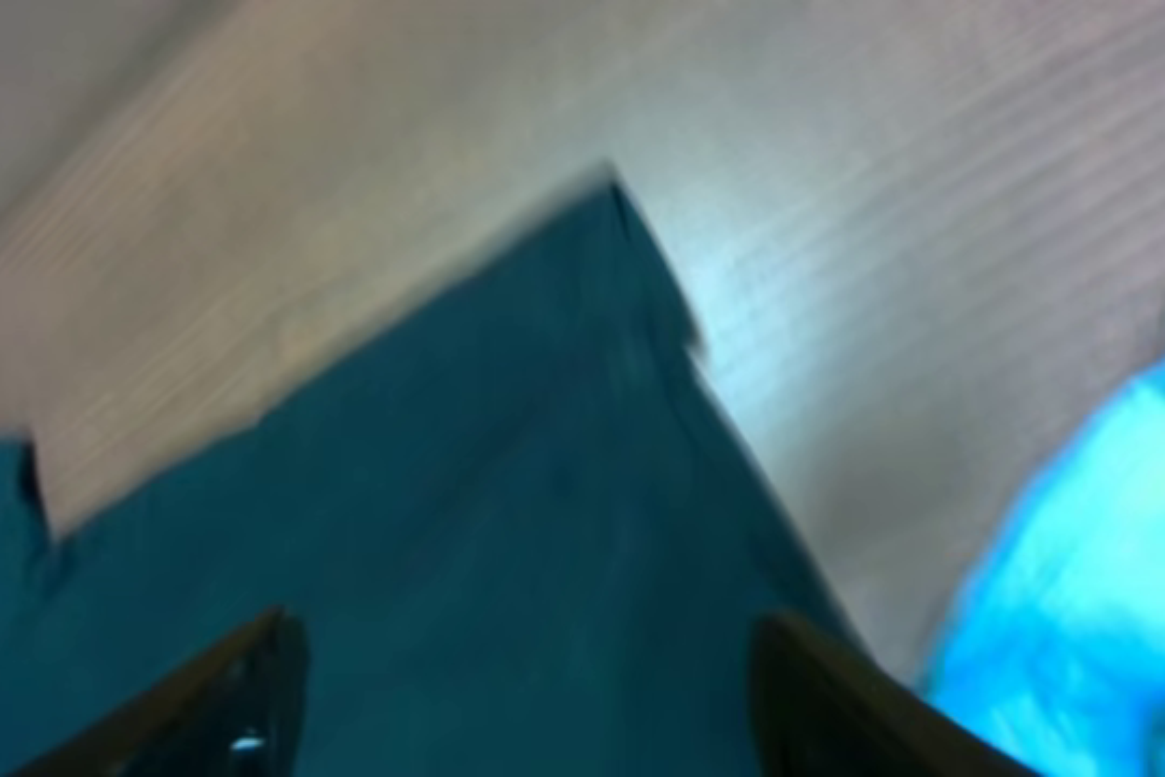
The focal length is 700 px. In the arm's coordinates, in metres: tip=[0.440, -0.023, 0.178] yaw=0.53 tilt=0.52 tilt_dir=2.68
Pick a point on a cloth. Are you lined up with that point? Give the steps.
Cloth: at (400, 538)
Where the gripper would land: (671, 479)
Error right in the picture ≈ -0.118 m
Error up in the picture ≈ -0.032 m
Picture right, in the arm's axes = (cos(yaw), sin(yaw)) = (cos(0.53), sin(0.53)) = (0.863, 0.506)
Picture up, in the arm's axes = (-sin(yaw), cos(yaw)) = (-0.506, 0.863)
Move = error right · picture right + error up · picture up = -0.118 · (0.863, 0.506) + (-0.032) · (-0.506, 0.863) = (-0.086, -0.087) m
Target = tip + move = (0.440, -0.023) + (-0.086, -0.087) = (0.354, -0.110) m
Length of the move = √((-0.086)² + (-0.087)²) = 0.122 m
Lined up (within 0.02 m)? 0.122 ≥ 0.02, so no
